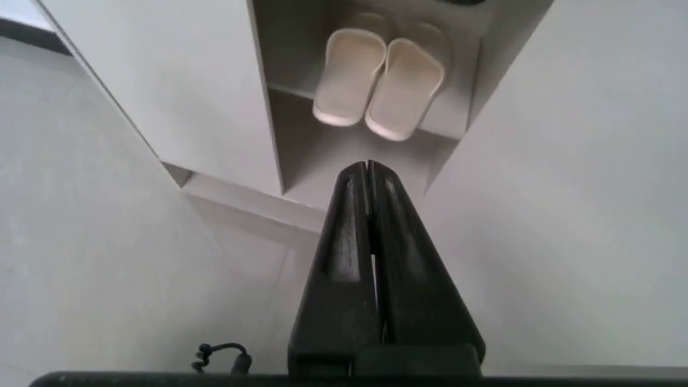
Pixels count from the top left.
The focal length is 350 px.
Q: Tell me the distance from the camera to the spot at [671, 203].
A: 30.8 centimetres or so.
